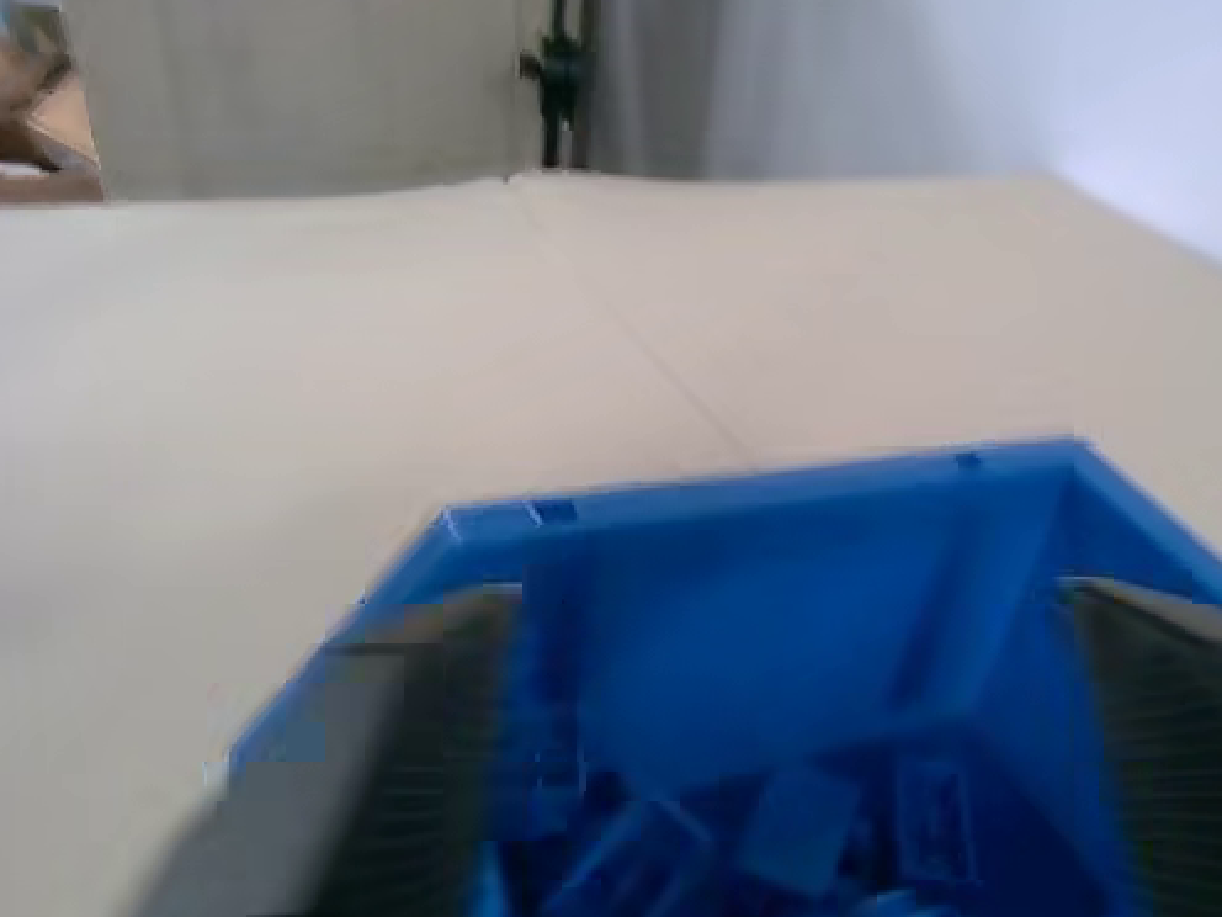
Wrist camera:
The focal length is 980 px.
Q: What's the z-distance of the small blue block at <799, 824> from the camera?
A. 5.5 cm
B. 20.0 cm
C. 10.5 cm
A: B
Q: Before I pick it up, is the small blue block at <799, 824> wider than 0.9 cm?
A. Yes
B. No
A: A
